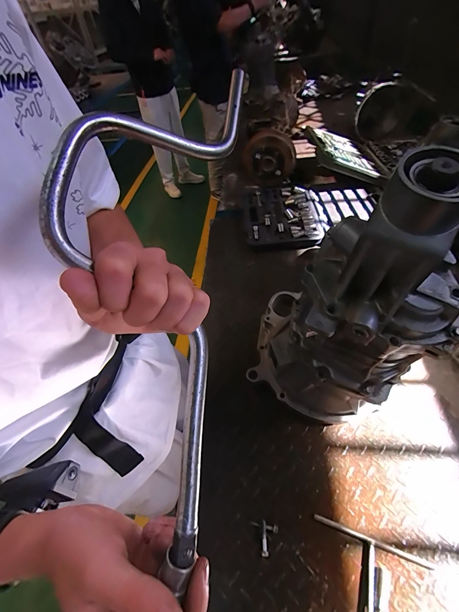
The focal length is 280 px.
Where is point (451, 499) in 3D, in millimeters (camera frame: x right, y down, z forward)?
(421, 366, 527)

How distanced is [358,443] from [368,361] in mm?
318

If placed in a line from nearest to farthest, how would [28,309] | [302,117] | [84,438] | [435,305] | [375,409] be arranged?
[28,309] < [435,305] < [84,438] < [375,409] < [302,117]

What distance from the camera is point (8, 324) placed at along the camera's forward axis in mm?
217

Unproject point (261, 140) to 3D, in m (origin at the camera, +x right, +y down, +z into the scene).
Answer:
(0.143, -0.736, 1.222)

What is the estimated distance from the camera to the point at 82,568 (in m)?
0.174

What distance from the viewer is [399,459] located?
22.78 inches

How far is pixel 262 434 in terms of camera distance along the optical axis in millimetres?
649

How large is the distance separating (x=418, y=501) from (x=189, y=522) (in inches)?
22.50

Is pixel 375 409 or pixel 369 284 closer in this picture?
pixel 369 284

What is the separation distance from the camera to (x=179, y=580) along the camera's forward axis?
176 millimetres

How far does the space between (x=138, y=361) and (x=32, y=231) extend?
220 millimetres

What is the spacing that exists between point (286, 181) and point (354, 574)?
141.3 centimetres

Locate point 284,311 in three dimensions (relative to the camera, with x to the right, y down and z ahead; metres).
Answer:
(0.156, 0.014, 0.787)

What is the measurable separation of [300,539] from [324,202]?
3.727 feet

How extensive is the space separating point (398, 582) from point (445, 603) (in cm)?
6.5

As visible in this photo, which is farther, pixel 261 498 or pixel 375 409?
pixel 375 409

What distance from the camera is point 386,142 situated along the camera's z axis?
152.2cm

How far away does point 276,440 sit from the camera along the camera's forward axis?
63.6 centimetres

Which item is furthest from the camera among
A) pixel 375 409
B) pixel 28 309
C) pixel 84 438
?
pixel 375 409

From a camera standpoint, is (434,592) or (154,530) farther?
(434,592)

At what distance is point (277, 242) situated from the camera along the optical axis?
1.027 meters

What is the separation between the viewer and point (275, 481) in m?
0.582
